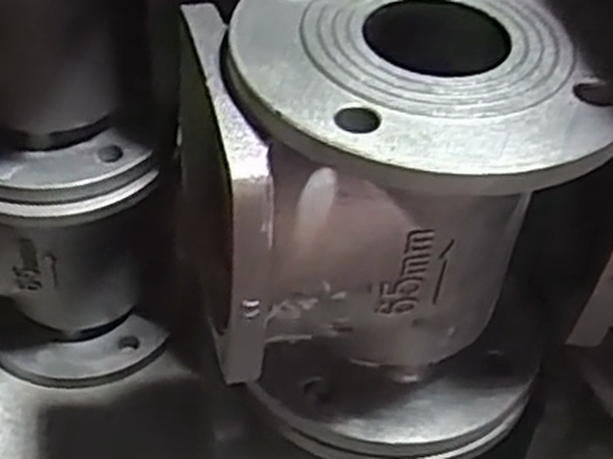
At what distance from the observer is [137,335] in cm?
74.7

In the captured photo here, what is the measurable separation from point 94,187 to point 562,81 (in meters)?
0.319

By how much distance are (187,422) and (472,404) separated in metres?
0.296

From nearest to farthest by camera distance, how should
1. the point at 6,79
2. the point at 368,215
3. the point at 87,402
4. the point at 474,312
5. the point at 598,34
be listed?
the point at 368,215 < the point at 474,312 < the point at 598,34 < the point at 6,79 < the point at 87,402

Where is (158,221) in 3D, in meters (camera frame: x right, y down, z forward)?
(-0.111, -0.006, 0.684)

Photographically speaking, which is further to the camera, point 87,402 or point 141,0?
point 87,402

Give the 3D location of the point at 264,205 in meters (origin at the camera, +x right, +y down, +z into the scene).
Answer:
(-0.017, -0.009, 0.363)

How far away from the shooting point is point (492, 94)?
1.225 ft

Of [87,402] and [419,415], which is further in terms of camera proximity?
[87,402]

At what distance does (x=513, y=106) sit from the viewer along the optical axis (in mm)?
372

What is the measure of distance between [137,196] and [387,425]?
0.246 metres

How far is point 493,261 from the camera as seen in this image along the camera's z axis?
43.5 cm

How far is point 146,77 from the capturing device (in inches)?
22.75

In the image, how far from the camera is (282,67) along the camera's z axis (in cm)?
37.4

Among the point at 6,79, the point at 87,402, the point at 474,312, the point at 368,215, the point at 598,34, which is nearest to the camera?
the point at 368,215

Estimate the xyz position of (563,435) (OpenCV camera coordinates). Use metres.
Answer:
(0.152, 0.122, 0.556)

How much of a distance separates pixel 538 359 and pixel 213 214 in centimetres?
26.6

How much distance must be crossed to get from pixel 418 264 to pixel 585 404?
0.185 meters

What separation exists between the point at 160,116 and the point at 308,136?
0.898 ft

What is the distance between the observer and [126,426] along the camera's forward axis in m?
0.711

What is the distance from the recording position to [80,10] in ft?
1.784

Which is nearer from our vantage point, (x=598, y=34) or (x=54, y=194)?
(x=598, y=34)

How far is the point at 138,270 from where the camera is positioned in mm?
719
